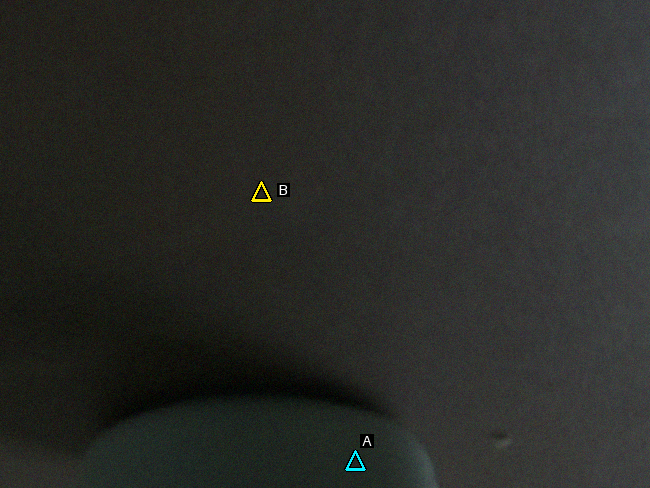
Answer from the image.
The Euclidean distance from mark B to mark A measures 5.4 cm.
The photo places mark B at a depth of 9.4 cm.
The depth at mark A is 13.4 cm.
